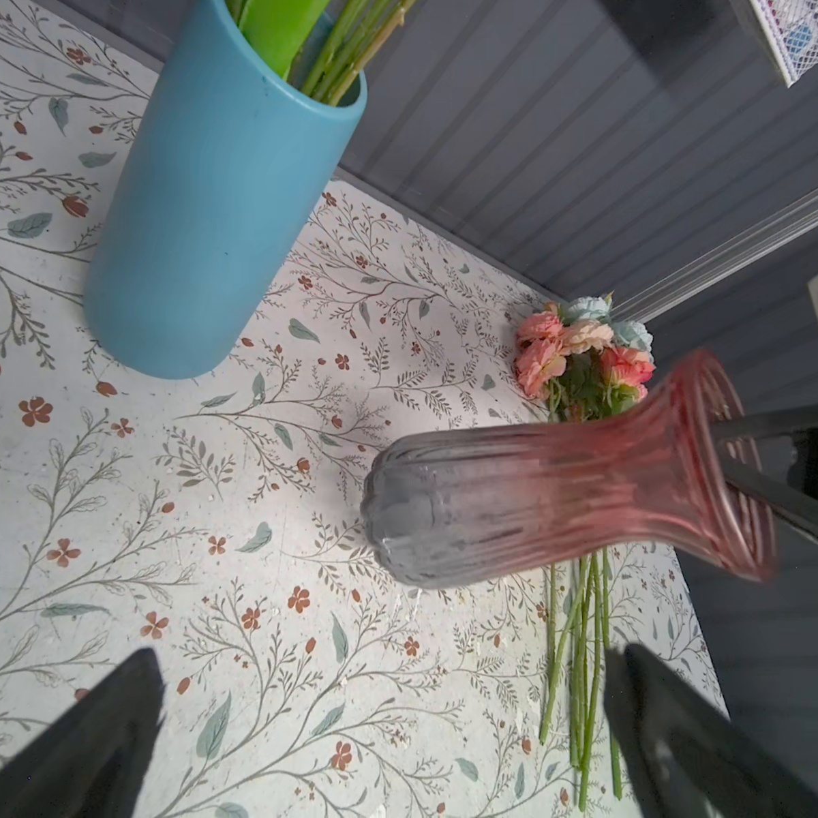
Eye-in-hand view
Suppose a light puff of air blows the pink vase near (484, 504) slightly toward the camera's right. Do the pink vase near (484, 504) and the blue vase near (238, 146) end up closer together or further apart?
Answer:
further apart
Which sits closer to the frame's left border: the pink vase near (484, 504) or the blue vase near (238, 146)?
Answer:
the blue vase
